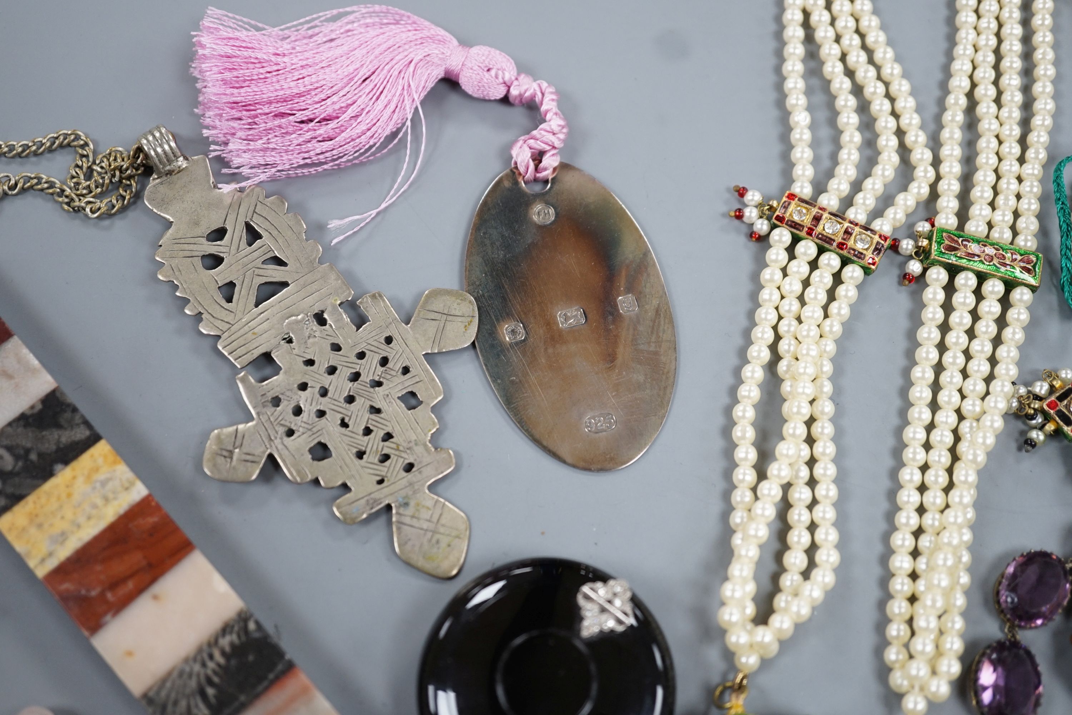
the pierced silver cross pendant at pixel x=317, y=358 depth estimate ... 9.0 inches.
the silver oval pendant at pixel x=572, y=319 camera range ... 9.3 inches.
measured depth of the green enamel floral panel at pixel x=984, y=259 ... 9.5 inches.
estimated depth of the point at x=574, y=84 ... 10.2 inches.
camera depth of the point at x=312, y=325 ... 9.0 inches.
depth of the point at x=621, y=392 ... 9.2 inches.
